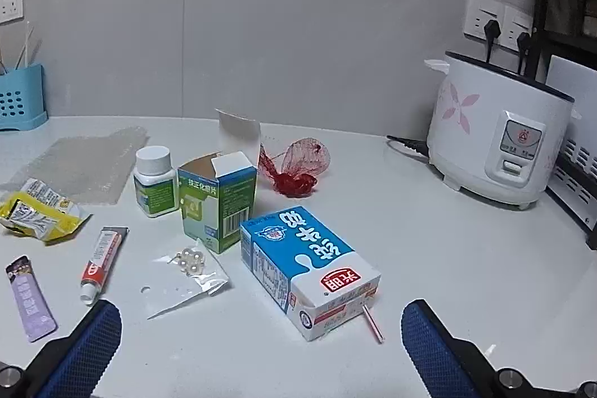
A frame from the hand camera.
**Question:** A horizontal scan of the image sees the white pill bottle at (156, 183) before the rice cooker. At which edge, right or left, does the scan finish? Answer in JSON.
**Answer:** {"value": "right"}

**Question:** If the photo were rotated 180 degrees, which side of the white pill bottle at (156, 183) would the rice cooker be on, left or right? Answer in JSON.
**Answer:** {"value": "left"}

